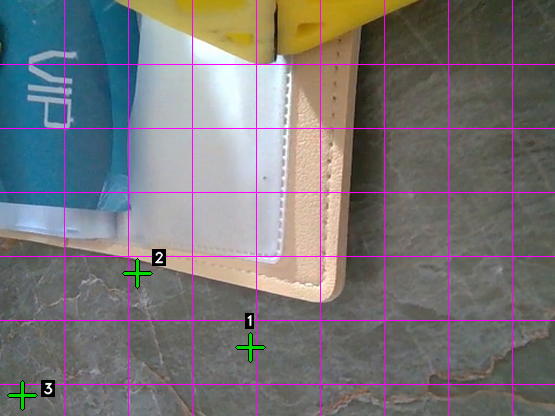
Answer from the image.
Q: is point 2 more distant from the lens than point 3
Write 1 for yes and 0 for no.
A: 0
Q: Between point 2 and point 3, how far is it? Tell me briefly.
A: Around 97 millimeters, point to point.
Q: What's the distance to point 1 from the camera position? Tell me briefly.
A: About 114 millimeters.
